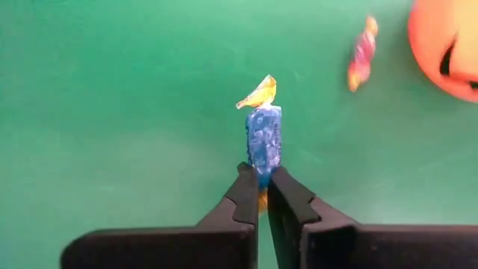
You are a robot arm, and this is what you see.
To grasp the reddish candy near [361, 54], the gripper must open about 1.6 cm.
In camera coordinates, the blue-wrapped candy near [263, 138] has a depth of 9.9 cm.
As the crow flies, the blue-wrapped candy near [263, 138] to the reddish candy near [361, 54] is 13.6 cm.
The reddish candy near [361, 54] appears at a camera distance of 18.6 cm.
